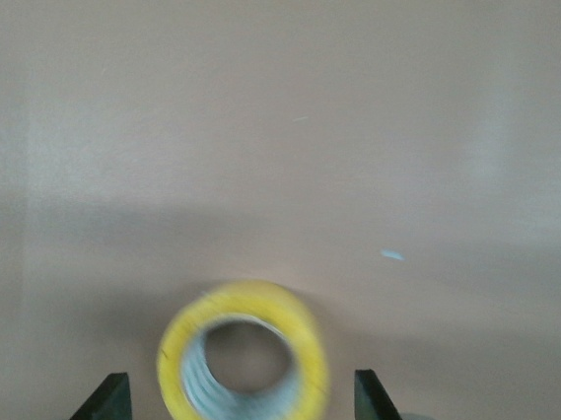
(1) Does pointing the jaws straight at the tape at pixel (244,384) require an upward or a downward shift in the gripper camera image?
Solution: down
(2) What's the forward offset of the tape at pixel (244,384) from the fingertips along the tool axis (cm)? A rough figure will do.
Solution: ~12cm
